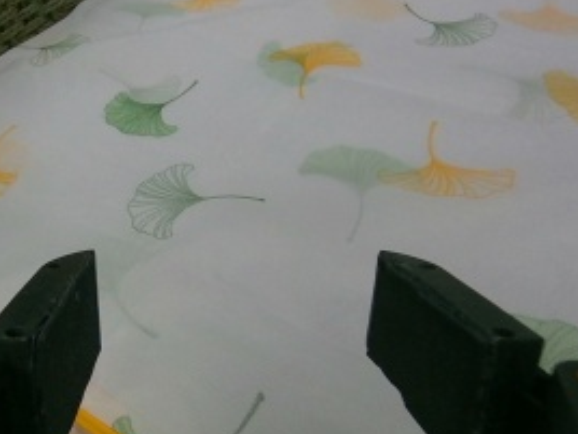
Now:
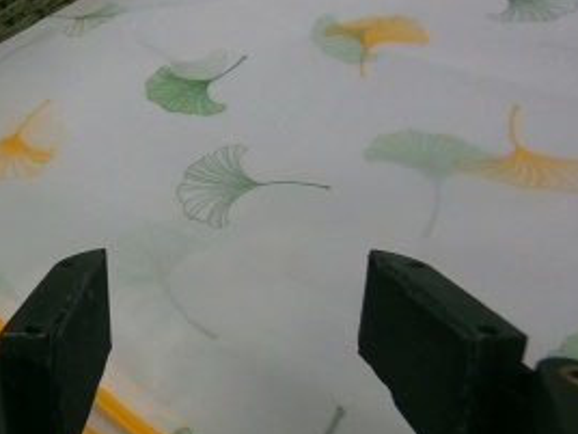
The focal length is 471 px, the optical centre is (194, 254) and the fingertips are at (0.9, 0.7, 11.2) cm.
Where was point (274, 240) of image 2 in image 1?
[214, 249]
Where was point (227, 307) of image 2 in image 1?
[168, 310]
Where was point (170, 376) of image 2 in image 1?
[114, 372]
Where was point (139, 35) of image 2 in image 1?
[99, 63]
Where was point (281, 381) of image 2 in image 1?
[213, 373]
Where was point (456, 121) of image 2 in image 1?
[381, 138]
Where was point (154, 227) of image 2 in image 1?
[105, 240]
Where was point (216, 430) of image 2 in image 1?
[155, 418]
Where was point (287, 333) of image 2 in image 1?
[222, 331]
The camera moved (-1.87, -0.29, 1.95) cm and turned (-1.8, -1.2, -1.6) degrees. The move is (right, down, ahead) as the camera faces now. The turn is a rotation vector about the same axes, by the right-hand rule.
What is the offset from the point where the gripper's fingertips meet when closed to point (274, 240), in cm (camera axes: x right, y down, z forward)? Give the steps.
Same point in image 1: (214, 249)
Lens distortion: small
Corrected for the turn = (214, 249) rotated by (1.8, 1.2, 1.6) degrees = (224, 235)
Parallax in x = 224 - 274 = -50 px
Pixels from centre = 224 - 194 = 30 px
Depth = (focal length · move right - pixels from centre · move ahead) / parallax = (471 · (-1.87) - 30 · 1.95) / (-50) = (-880.77 - 58.5) / (-50) = -939.27 / (-50) = 18.8 cm
Right of the camera = (x - centre x) · depth / focal length = (274 - 194) · 18.8 / 471 = 3.2 cm
Down from the camera = (y - centre y) · depth / focal length = (240 - 254) · 18.8 / 471 = -0.6 cm
Offset = (right, down, depth) - fingertips = (3.2, -0.6, 18.8) - (0.9, 0.7, 11.2) = (2.3, -1.3, 7.6) cm
Would closing now pinch that exact spot? no
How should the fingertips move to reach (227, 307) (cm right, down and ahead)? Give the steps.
Same point in image 1: (168, 310)
Lens distortion: small
Corrected for the turn = (168, 310) rotated by (1.8, 1.2, 1.6) degrees = (177, 294)
Parallax in x = 177 - 227 = -50 px
Pixels from centre = 177 - 194 = -17 px
Depth = (focal length · move right - pixels from centre · move ahead) / parallax = (471 · (-1.87) - (-17) · 1.95) / (-50) = (-880.77 - (-33.15)) / (-50) = -847.62 / (-50) = 17.0 cm
Right of the camera = (x - centre x) · depth / focal length = (227 - 194) · 17.0 / 471 = 1.2 cm
Down from the camera = (y - centre y) · depth / focal length = (307 - 254) · 17.0 / 471 = 1.9 cm
Offset = (right, down, depth) - fingertips = (1.2, 1.9, 17.0) - (0.9, 0.7, 11.2) = (0.3, 1.2, 5.8) cm
Would closing now pinch that exact spot? no
